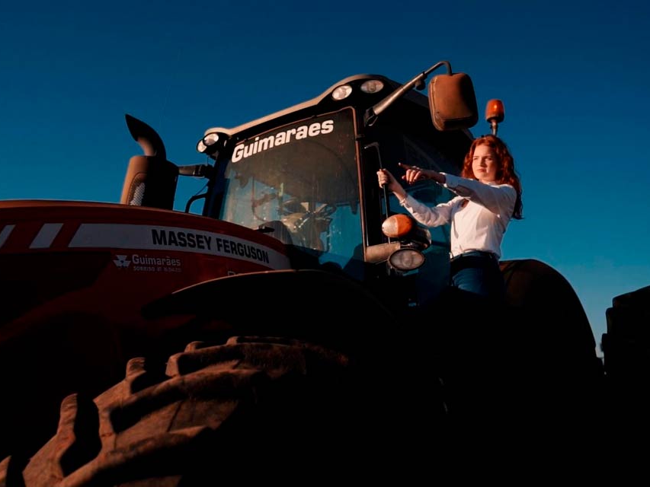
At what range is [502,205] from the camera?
8.03ft

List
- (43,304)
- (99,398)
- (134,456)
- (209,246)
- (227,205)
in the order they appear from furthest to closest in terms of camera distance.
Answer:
(227,205), (209,246), (43,304), (99,398), (134,456)

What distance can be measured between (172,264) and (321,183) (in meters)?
1.21

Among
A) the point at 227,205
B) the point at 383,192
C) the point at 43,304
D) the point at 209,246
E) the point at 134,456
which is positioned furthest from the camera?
the point at 227,205

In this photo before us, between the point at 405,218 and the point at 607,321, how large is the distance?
1425 millimetres

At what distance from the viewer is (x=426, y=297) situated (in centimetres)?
297

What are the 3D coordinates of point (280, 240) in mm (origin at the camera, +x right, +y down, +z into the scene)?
(-247, -15, 3052)

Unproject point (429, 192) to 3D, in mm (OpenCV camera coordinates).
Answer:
(658, -326, 3565)

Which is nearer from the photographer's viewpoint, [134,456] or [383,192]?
[134,456]

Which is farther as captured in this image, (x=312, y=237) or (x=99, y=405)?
(x=312, y=237)

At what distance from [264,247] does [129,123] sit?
1.11 meters

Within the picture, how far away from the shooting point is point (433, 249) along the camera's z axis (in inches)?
130

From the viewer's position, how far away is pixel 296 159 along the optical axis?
3366mm

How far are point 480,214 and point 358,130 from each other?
0.98 metres

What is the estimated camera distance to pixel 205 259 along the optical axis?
2344 millimetres

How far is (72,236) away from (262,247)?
0.94m

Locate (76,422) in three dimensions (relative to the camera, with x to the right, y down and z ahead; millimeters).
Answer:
(-641, 463, 1414)

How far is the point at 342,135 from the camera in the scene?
3.24 meters

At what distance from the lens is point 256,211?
11.4 ft

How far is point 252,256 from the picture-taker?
103 inches

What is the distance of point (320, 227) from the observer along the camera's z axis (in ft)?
10.3

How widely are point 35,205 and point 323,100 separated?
1.81m

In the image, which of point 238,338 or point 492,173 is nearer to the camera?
point 238,338
